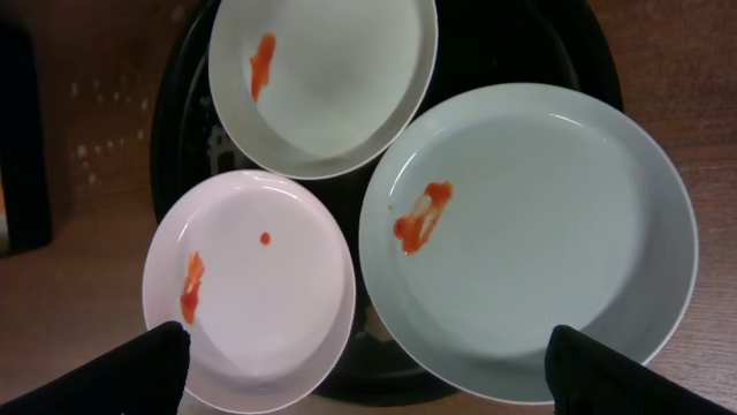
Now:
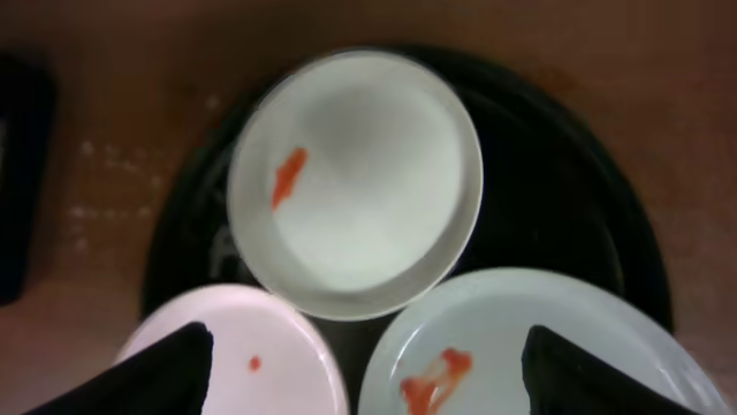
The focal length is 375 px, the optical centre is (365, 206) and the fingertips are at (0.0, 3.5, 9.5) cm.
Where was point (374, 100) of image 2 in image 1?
out of view
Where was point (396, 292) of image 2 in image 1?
[375, 144]
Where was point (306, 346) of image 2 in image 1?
[305, 212]
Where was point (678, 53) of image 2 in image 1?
out of view
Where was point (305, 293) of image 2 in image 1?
[295, 165]
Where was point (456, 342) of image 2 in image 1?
[437, 177]
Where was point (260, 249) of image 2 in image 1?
[249, 136]
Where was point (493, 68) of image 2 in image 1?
out of view
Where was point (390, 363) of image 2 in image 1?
[382, 208]
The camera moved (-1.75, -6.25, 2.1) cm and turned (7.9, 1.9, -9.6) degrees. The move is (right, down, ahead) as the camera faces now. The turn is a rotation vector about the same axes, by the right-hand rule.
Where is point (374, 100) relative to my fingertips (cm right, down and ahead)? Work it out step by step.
Same point in image 1: out of view, so can't triangulate
Depth ≈ 27.9 cm
Right of the camera = (x - centre x) × depth / focal length = (374 - 365) × 27.9 / 375 = 0.7 cm
Down from the camera = (y - centre y) × depth / focal length = (100 - 206) × 27.9 / 375 = -7.9 cm
Offset = (right, down, depth) - fingertips = (0.7, -7.9, 27.9) - (0.0, 3.5, 9.5) = (0.7, -11.4, 18.4) cm
Between the fingers? no
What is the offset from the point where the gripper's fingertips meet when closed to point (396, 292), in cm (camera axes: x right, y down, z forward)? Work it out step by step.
Same point in image 1: (375, 144)
Lens distortion: small
Corrected for the turn = (375, 144) rotated by (-7.9, -1.9, 9.6) degrees = (368, 198)
Disparity in y = 198 - 292 = -94 px
Pixels from centre = 198 - 206 = -8 px
Depth = (focal length × move down - pixels from centre × move ahead) / disparity = (375 × (-6.25) - (-8) × 2.1) / (-94) = (-2343.75 - (-16.8)) / (-94) = -2326.95 / (-94) = 24.8 cm
Right of the camera = (x - centre x) × depth / focal length = (396 - 365) × 24.8 / 375 = 2.1 cm
Down from the camera = (y - centre y) × depth / focal length = (292 - 206) × 24.8 / 375 = 5.7 cm
Offset = (right, down, depth) - fingertips = (2.1, 5.7, 24.8) - (0.0, 3.5, 9.5) = (2.1, 2.2, 15.3) cm
Between the fingers? no
